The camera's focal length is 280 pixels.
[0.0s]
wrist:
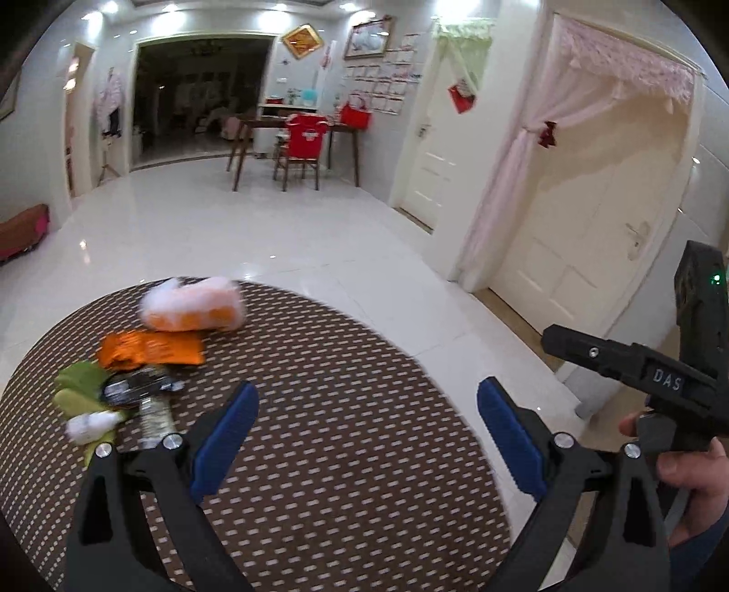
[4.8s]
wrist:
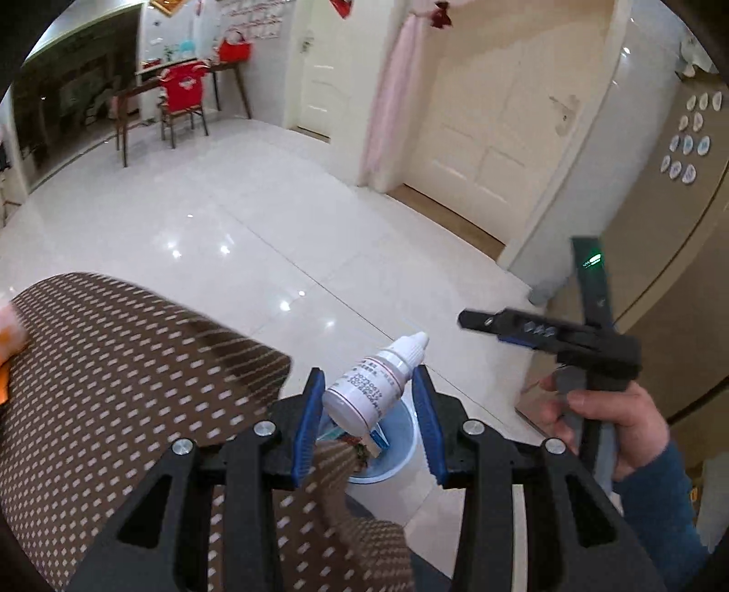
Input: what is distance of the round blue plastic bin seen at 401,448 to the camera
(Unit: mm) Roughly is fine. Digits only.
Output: 631
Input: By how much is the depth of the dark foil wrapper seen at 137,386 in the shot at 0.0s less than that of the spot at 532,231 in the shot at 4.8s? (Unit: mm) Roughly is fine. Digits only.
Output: 1070
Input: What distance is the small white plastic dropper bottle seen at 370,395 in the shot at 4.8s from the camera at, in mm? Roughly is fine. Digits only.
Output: 108
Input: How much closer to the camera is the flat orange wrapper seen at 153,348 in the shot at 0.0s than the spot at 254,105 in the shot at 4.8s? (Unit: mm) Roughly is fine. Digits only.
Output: 2061
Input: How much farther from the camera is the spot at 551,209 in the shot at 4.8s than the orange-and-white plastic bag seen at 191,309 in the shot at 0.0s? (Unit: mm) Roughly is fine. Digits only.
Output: 868
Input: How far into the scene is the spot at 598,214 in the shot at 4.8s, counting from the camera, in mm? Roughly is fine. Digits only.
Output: 933
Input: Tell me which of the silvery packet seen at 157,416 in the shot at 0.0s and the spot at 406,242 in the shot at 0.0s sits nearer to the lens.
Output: silvery packet seen at 157,416 in the shot at 0.0s
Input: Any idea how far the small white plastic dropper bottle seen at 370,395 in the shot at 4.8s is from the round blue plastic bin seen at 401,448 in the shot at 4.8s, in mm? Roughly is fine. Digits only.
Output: 620
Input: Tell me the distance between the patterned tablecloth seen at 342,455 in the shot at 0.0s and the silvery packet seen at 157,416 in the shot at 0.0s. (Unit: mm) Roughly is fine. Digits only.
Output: 157
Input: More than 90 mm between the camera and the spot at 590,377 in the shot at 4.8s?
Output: Yes
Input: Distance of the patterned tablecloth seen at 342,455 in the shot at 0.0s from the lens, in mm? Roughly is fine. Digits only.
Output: 199
